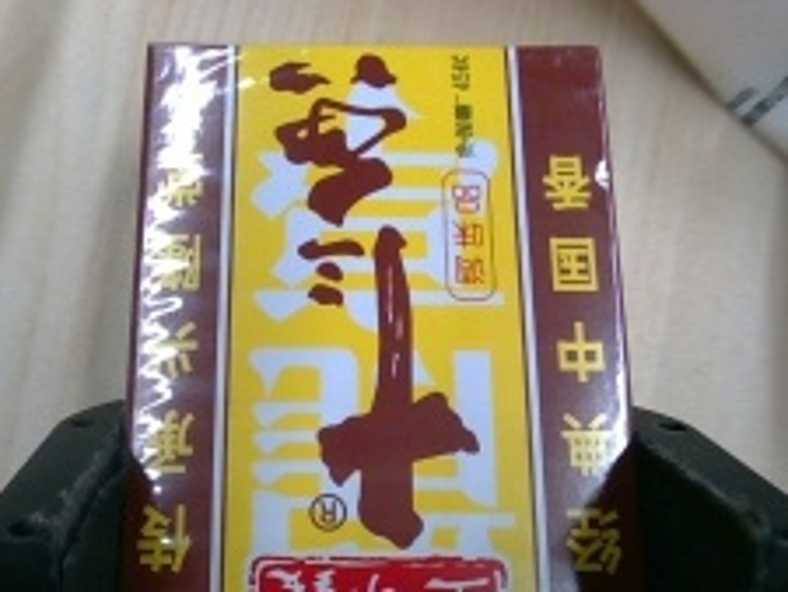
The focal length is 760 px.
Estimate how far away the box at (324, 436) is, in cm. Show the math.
True size ≈ 5.1 cm
Edges: (131, 436), (625, 436)
Size in pixels = 625 − 131 = 494 px
Depth = focal length × true size / size in pixels = 760 × 5.1 / 494 = 7.8 cm
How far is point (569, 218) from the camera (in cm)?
8.4
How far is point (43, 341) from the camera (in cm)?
11.5
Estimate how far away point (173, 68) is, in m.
0.089
